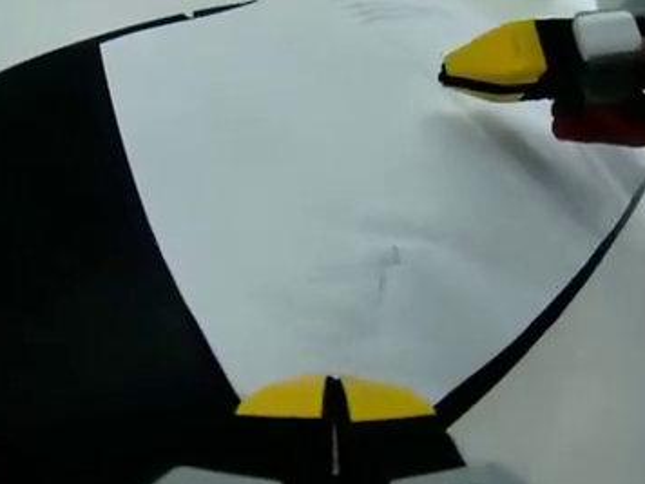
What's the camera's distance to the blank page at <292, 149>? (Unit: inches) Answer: 7.2in.
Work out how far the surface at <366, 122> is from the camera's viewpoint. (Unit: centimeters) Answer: Roughly 20.1cm.
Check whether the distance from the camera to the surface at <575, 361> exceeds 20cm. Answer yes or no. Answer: No.
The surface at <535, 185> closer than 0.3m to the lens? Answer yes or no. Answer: Yes.
